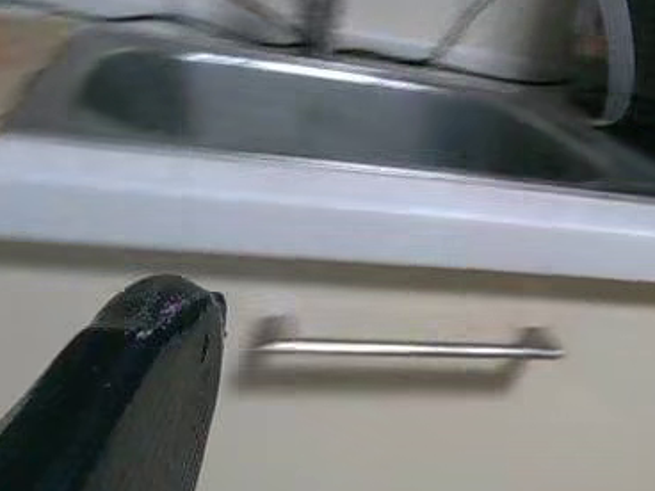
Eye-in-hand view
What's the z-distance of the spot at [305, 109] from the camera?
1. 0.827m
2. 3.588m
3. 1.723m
1.
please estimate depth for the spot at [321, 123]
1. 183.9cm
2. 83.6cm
2.
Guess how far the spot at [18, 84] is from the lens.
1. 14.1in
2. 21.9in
2.
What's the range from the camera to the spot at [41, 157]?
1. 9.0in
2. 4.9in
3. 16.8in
3.
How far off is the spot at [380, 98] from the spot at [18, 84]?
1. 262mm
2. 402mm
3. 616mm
2.
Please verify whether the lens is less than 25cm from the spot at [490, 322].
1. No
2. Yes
1.
